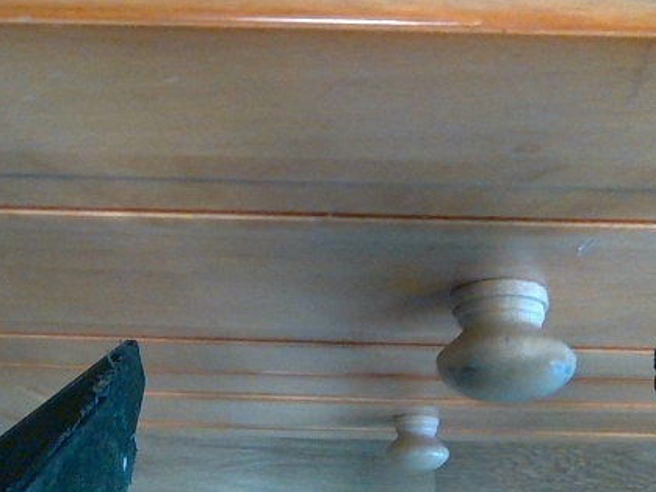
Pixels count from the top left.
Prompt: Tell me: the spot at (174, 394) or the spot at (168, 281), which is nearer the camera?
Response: spot at (168, 281)

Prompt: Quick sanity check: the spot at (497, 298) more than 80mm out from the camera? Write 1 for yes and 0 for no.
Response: 1

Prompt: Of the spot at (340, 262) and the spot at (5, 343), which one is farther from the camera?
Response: spot at (5, 343)

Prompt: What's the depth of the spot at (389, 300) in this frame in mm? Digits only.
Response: 123

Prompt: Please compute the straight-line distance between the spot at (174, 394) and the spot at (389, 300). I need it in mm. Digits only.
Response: 119

